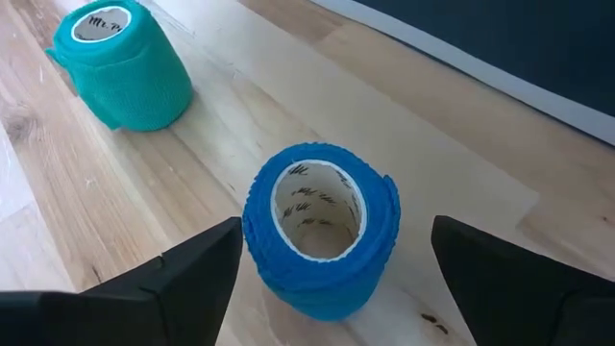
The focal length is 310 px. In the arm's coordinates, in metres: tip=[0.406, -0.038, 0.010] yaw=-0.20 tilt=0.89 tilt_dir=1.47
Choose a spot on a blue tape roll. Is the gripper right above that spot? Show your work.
Blue tape roll: pixel (322, 229)
Spot straight below the gripper: (341, 251)
Offset right in the picture ≈ -0.008 m
Offset up in the picture ≈ 0.010 m
Picture right, in the arm's axes = (cos(yaw), sin(yaw)) = (cos(-0.20), sin(-0.20)) = (0.980, -0.199)
Picture up, in the arm's axes = (-sin(yaw), cos(yaw)) = (0.199, 0.980)
Move = offset right * picture right + offset up * picture up = -0.008 * (0.980, -0.199) + 0.010 * (0.199, 0.980) = (-0.006, 0.011) m
Goal = tip + move = (0.406, -0.038) + (-0.006, 0.011) = (0.400, -0.027) m
Distance to move = sqrt((-0.006)^2 + 0.011^2) = 0.013 m
Lined up (within 0.02 m)? 0.013 < 0.02, so yes
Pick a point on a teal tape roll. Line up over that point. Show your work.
Teal tape roll: pixel (120, 65)
Spot straight below the gripper: (341, 251)
Offset right in the picture ≈ -0.097 m
Offset up in the picture ≈ 0.076 m
Picture right, in the arm's axes = (cos(yaw), sin(yaw)) = (cos(-0.20), sin(-0.20)) = (0.980, -0.199)
Picture up, in the arm's axes = (-sin(yaw), cos(yaw)) = (0.199, 0.980)
Move = offset right * picture right + offset up * picture up = -0.097 * (0.980, -0.199) + 0.076 * (0.199, 0.980) = (-0.080, 0.094) m
Goal = tip + move = (0.406, -0.038) + (-0.080, 0.094) = (0.326, 0.056) m
Distance to move = sqrt((-0.080)^2 + 0.094^2) = 0.123 m
Lined up already (within 0.02 m)? 0.123 >= 0.02, so no
